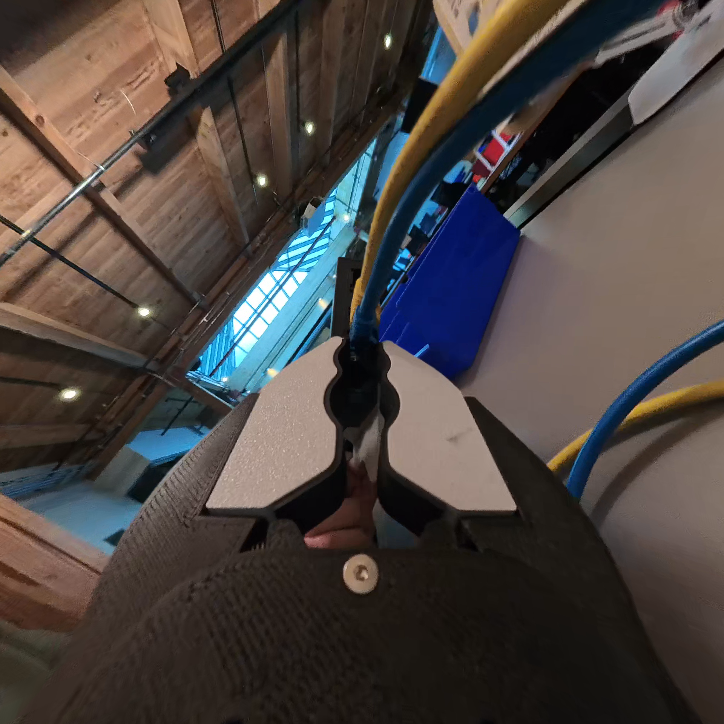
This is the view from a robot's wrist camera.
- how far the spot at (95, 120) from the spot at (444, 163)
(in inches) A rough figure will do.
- That's roughly 144in.
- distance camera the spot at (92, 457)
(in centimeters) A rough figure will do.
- It's 453cm away.
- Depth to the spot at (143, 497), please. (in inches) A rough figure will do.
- The depth is 191in.
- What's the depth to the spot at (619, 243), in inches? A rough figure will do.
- The depth is 9in.
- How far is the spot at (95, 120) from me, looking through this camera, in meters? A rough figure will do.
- Around 2.39m.
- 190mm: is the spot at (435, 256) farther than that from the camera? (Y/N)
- Y
